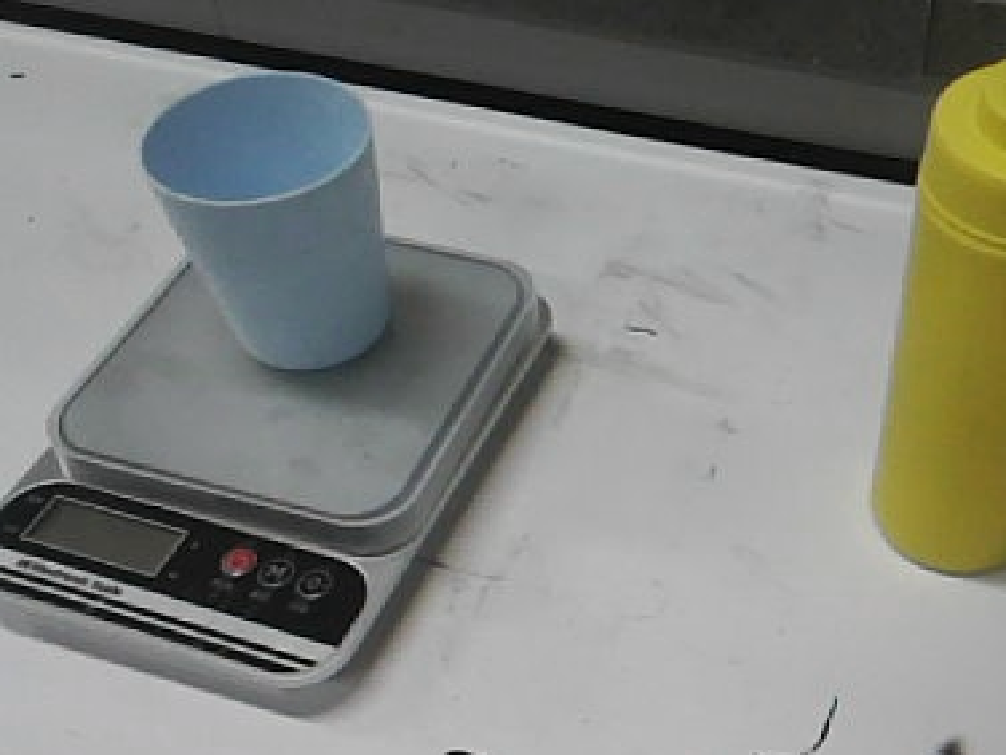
(1) how long the cup near (260,161) is?
A. 2.4 in
B. 1.5 in
C. 3.9 in
Solution: C. 3.9 in
